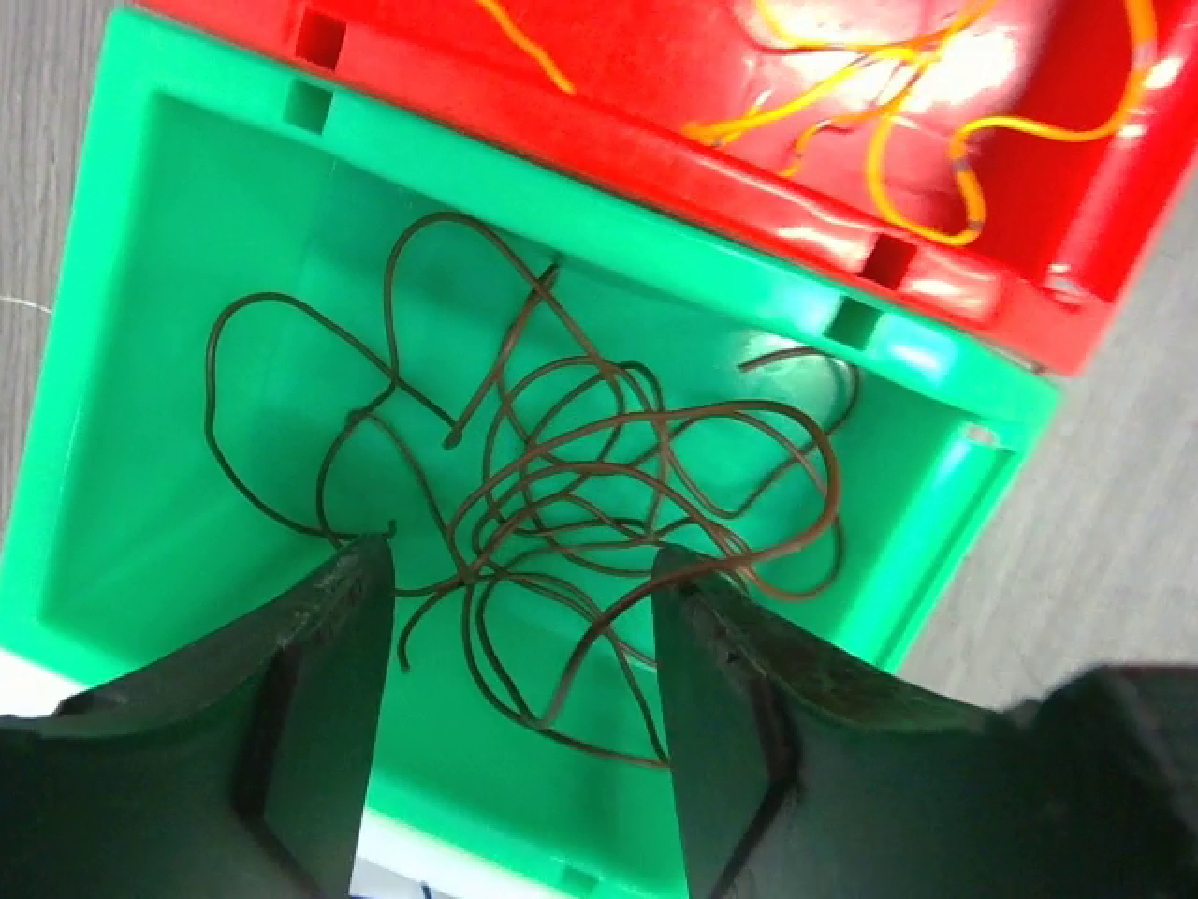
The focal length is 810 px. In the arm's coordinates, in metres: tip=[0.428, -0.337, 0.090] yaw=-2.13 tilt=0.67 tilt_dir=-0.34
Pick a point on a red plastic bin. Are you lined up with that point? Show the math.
Red plastic bin: at (667, 64)
Where the gripper would land, going straight down: (560, 474)
Offset right in the picture ≈ 0.024 m
Offset up in the picture ≈ 0.096 m
Picture right, in the arm's axes = (cos(yaw), sin(yaw)) = (cos(-2.13), sin(-2.13)) = (-0.531, -0.848)
Picture up, in the arm's axes = (-sin(yaw), cos(yaw)) = (0.848, -0.531)
Move = offset right · picture right + offset up · picture up = 0.024 · (-0.531, -0.848) + 0.096 · (0.848, -0.531) = (0.069, -0.071) m
New position = tip + move = (0.428, -0.337) + (0.069, -0.071) = (0.497, -0.408) m
Length of the move = √(0.069² + (-0.071)²) = 0.099 m
Lined up (within 0.02 m)? 0.099 ≥ 0.02, so no
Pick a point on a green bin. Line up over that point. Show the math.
Green bin: at (259, 178)
Where the gripper would land, going straight down: (560, 474)
Offset right in the picture ≈ -0.057 m
Offset up in the picture ≈ 0.069 m
Picture right, in the arm's axes = (cos(yaw), sin(yaw)) = (cos(-2.13), sin(-2.13)) = (-0.531, -0.848)
Picture up, in the arm's axes = (-sin(yaw), cos(yaw)) = (0.848, -0.531)
Move = offset right · picture right + offset up · picture up = -0.057 · (-0.531, -0.848) + 0.069 · (0.848, -0.531) = (0.089, 0.012) m
New position = tip + move = (0.428, -0.337) + (0.089, 0.012) = (0.517, -0.325) m
Length of the move = √(0.089² + 0.012²) = 0.090 m
Lined up to begin with (within 0.02 m)? 0.090 ≥ 0.02, so no
